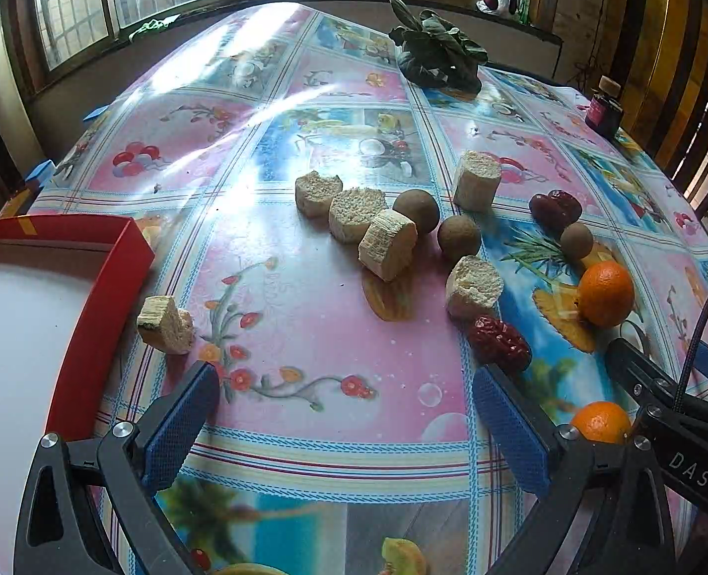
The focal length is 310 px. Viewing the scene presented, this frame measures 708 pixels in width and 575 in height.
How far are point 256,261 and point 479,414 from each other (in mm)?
122

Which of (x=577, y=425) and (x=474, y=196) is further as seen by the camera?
(x=474, y=196)

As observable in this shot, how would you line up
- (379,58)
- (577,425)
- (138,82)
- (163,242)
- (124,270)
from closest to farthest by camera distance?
(577,425) < (124,270) < (163,242) < (138,82) < (379,58)

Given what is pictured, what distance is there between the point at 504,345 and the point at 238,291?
0.12m

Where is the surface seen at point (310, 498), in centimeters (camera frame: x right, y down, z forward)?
(-1.5, 7.4, 8.7)

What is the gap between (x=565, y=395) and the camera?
0.355ft

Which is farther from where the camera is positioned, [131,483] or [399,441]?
[399,441]

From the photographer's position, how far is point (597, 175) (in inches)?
8.62

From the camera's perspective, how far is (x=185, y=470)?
0.09 m

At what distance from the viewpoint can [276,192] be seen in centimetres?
17.6

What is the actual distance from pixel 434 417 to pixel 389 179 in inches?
5.56

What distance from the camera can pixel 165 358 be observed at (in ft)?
0.38

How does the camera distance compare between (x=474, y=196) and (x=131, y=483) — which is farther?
(x=474, y=196)

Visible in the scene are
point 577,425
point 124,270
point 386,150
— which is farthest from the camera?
point 386,150

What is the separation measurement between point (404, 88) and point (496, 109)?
11.0 cm

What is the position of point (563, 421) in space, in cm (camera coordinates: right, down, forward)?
(9.3, 5.9, 10.2)

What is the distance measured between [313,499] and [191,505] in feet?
0.15

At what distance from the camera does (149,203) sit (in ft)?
0.57

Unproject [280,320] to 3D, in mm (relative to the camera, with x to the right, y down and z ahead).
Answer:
(-31, 14, 128)

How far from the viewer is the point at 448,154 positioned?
20.6 centimetres

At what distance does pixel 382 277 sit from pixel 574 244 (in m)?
0.12

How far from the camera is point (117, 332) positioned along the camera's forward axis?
4.41 inches

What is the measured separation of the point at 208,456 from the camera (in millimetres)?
93
